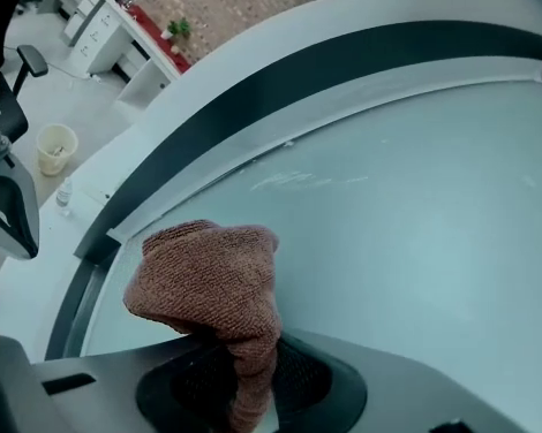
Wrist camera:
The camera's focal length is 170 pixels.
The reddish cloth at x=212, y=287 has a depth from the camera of 68 mm.
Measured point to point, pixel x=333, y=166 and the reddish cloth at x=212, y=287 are 173 mm apart.
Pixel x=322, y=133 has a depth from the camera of 249 mm.
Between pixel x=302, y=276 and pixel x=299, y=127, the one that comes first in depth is pixel x=302, y=276.
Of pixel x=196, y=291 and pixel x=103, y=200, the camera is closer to pixel x=196, y=291.
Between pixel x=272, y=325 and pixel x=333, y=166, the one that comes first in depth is pixel x=272, y=325.
